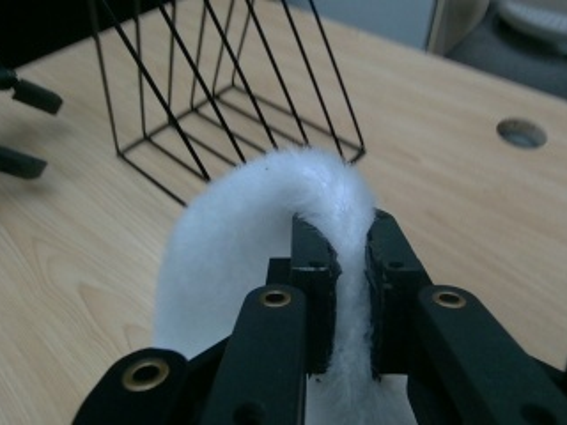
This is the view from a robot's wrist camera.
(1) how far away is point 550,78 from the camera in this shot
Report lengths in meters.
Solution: I'd say 1.396 m.
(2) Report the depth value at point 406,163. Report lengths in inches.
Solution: About 14.4 in from the camera.
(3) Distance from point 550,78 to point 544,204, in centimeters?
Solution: Approximately 142.4 cm.
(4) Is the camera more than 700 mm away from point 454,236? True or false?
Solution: false
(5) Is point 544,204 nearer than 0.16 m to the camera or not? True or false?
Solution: false
